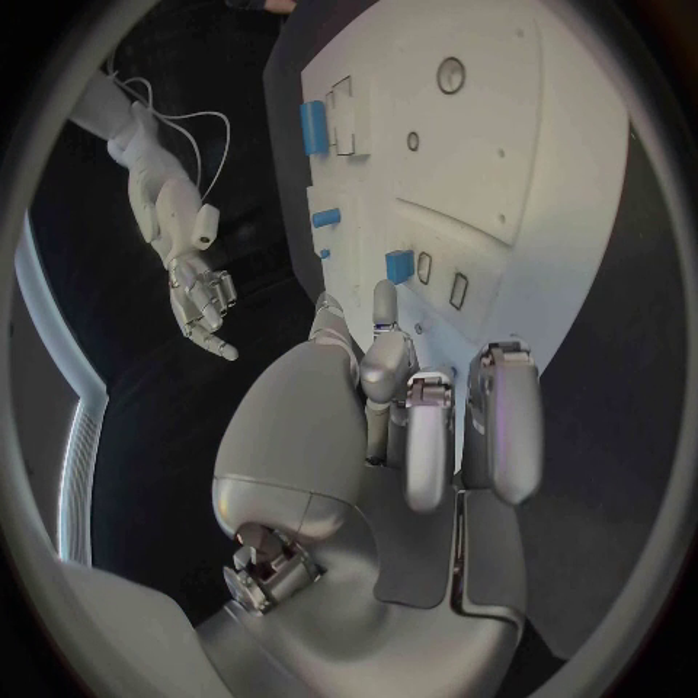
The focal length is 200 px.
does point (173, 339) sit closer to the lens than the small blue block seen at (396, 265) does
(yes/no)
no

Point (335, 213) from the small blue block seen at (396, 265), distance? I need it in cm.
13.5cm

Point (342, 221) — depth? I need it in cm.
24.8cm

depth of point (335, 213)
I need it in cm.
23.9cm

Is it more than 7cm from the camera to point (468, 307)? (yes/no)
yes

